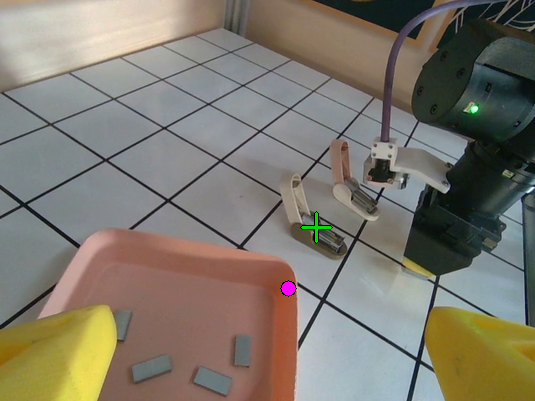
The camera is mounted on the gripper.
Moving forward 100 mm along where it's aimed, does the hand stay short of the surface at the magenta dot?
Yep
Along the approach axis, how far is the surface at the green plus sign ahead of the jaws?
~244 mm
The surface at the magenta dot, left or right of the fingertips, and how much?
Right by 18 mm
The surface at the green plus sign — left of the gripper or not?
Nope
